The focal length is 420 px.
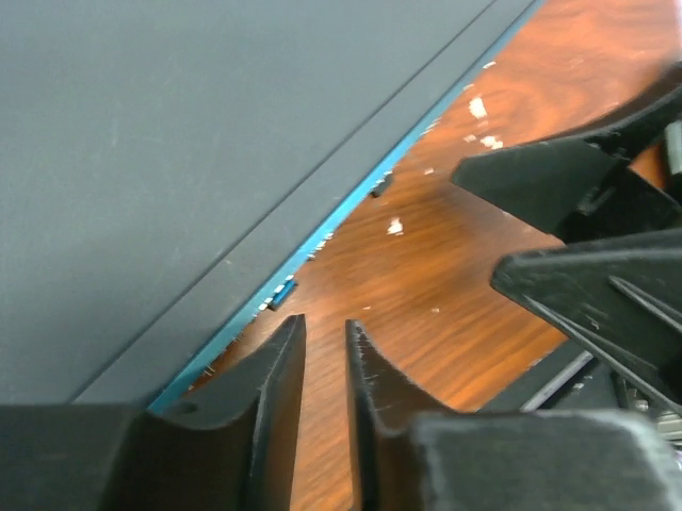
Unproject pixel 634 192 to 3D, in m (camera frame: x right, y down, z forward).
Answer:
(0.141, -0.033, 0.202)

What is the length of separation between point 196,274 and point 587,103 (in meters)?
0.357

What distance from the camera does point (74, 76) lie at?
0.354 ft

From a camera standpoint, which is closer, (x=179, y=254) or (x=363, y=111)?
(x=179, y=254)

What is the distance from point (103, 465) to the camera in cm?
3.0

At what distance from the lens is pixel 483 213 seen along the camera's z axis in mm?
264

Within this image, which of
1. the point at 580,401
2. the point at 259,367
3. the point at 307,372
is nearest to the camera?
the point at 259,367

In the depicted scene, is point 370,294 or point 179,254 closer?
point 179,254

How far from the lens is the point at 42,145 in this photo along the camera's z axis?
0.103 m

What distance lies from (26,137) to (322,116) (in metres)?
0.088

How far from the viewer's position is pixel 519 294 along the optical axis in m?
0.140

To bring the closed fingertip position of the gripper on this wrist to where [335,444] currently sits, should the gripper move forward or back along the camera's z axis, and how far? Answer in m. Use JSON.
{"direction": "forward", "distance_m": 0.049}

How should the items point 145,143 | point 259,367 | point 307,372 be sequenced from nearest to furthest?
1. point 259,367
2. point 145,143
3. point 307,372

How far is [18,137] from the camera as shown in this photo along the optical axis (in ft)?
0.331

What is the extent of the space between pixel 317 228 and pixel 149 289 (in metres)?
0.058

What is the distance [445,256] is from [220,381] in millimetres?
180

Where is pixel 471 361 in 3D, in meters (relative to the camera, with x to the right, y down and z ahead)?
(0.075, 0.063, 0.253)

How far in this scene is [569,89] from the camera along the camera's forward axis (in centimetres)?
32.9

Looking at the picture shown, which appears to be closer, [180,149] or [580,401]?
[180,149]

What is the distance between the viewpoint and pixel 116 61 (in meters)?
0.113

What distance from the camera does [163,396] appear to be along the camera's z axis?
11.6 centimetres

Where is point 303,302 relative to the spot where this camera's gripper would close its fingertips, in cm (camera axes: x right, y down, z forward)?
(-1.2, -0.4, 4.3)

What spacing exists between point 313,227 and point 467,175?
0.106 metres

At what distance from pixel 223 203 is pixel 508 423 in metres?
0.112

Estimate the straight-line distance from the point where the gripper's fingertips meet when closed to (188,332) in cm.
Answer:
4.7

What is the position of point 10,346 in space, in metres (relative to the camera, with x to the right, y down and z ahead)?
(-0.081, 0.021, 0.098)

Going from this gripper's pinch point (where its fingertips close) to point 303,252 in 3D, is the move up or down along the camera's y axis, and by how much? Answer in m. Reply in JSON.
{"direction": "up", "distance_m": 0.026}
